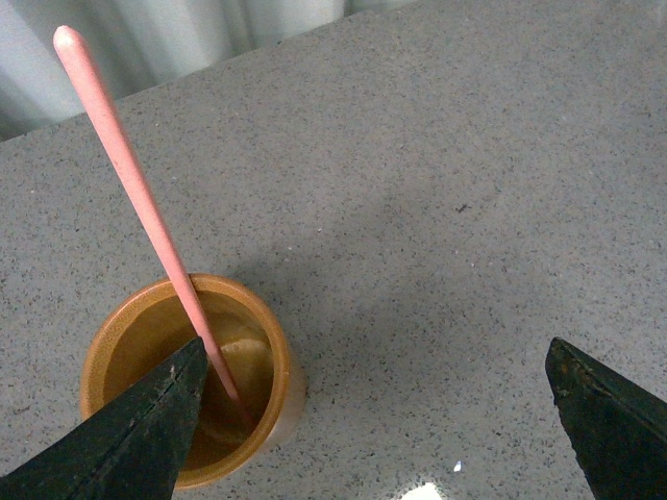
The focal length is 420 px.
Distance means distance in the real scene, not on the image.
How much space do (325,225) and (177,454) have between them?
0.25 meters

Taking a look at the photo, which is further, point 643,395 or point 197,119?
point 197,119

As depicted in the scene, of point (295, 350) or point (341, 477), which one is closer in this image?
point (341, 477)

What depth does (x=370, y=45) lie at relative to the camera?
1.311 ft

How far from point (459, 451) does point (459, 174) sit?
211mm

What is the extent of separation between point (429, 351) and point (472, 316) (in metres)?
0.04

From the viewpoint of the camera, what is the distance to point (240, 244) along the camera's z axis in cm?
31.9

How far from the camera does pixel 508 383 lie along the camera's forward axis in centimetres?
28.4

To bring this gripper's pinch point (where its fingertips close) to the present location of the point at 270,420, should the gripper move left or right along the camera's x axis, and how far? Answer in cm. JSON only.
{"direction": "left", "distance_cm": 3.2}

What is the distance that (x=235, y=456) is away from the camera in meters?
0.15

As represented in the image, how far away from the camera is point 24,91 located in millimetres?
346

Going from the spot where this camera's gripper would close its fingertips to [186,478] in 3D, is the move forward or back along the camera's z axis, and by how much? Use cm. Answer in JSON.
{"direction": "forward", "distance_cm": 4.9}

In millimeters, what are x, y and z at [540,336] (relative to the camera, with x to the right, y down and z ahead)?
(148, 59, 296)

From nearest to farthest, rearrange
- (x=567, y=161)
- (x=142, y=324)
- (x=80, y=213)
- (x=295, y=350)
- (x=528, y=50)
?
1. (x=142, y=324)
2. (x=295, y=350)
3. (x=80, y=213)
4. (x=567, y=161)
5. (x=528, y=50)

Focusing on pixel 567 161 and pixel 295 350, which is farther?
pixel 567 161

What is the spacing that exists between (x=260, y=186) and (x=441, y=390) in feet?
0.68

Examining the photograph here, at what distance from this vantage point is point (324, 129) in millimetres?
361

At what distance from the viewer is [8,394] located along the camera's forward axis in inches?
10.89

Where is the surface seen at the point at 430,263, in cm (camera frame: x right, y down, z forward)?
(7.4, 0.6, 31.6)

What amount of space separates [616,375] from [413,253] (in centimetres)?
23.6

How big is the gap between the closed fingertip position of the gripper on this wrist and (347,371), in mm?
194

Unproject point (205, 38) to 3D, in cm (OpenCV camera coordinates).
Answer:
(-11.3, -19.2, 36.5)

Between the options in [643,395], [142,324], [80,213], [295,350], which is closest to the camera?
[643,395]

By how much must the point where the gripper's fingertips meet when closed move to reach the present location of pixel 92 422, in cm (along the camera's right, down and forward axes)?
(-4.9, 0.6, -3.0)

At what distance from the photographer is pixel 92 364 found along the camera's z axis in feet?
0.53

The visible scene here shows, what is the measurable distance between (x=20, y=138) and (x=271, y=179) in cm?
22.3

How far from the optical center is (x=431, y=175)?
0.35 meters
